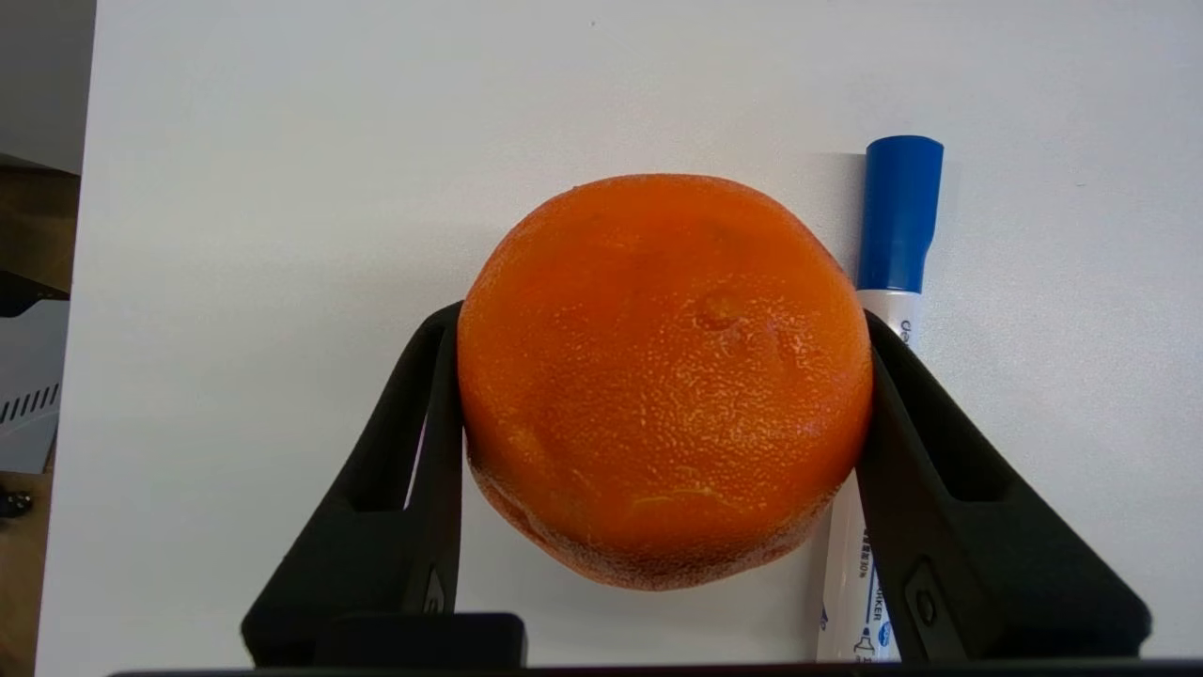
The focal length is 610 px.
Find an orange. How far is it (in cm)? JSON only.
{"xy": [665, 368], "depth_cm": 8.2}
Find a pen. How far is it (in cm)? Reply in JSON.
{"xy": [904, 158], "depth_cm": 15.6}
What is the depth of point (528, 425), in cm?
8.6
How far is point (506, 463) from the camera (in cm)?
9.0
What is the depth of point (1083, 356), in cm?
16.4
